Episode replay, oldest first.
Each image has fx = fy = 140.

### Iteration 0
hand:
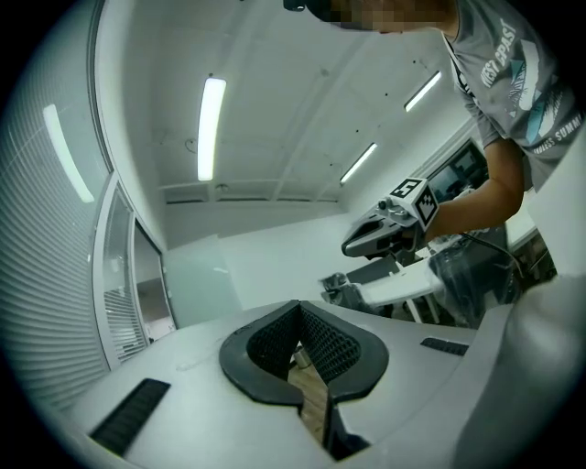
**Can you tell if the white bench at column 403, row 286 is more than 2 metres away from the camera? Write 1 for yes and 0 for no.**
0

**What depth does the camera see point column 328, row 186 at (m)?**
~4.10 metres

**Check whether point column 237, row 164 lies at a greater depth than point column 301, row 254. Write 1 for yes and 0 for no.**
0


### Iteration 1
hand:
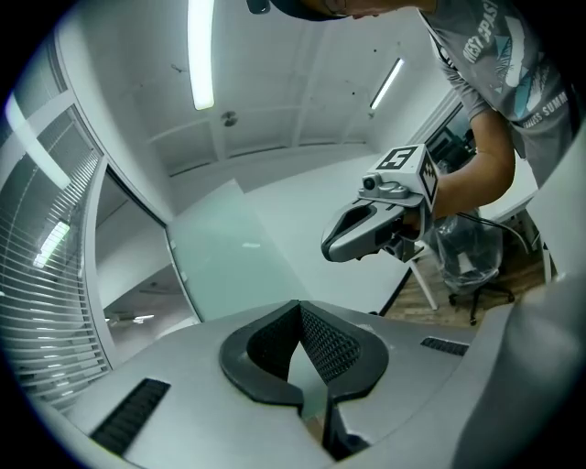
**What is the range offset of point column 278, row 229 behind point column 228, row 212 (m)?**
~0.58 metres

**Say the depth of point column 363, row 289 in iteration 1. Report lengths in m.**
~1.79 metres

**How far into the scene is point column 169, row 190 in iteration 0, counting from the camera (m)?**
~2.22 metres

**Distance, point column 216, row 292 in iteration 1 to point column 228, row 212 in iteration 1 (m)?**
~0.73 metres

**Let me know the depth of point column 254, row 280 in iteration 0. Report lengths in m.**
~2.32 metres

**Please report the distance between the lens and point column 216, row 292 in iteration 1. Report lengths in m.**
~1.04 metres

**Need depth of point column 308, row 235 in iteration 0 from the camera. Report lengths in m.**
~3.44 metres

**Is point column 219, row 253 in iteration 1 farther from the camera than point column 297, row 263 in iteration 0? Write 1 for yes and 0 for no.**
0

